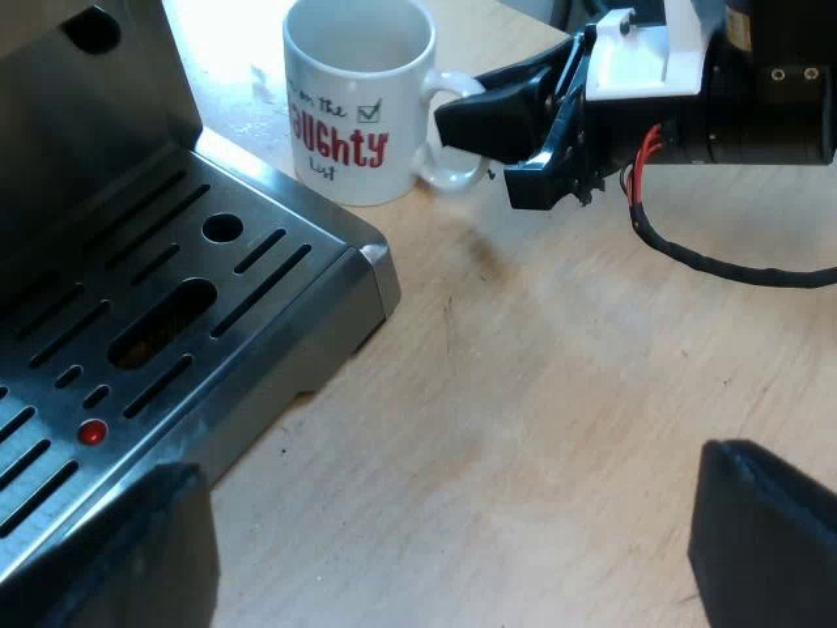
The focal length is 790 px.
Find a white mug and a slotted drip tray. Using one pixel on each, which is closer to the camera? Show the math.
White mug: at (364, 79), depth ≈ 39.2 cm
Slotted drip tray: at (170, 278), depth ≈ 35.6 cm
Comparison: 35.6 < 39.2
Answer: slotted drip tray
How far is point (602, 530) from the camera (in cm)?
36.6
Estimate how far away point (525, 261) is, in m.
0.457
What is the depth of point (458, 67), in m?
0.554
